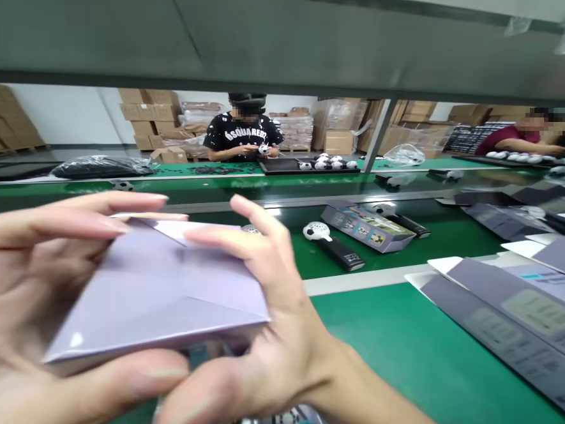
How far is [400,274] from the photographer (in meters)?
0.407

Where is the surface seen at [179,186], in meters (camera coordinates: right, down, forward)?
(-0.597, -0.197, 1.124)

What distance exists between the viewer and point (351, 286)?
382mm

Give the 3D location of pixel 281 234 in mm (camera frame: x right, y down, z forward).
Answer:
(-1, 19, 130)

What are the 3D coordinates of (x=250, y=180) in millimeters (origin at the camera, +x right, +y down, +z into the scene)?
(-220, -284, 1353)

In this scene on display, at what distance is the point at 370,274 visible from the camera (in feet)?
1.325

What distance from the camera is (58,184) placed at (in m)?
0.871

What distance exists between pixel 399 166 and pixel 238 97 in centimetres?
117.2

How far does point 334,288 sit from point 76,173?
1.225 meters

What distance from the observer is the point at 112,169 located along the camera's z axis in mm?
912

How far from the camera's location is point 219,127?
1.208m

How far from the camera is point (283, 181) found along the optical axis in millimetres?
1218

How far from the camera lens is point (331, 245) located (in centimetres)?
44.0

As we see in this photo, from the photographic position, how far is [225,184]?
1.447 m

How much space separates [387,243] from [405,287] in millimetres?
116
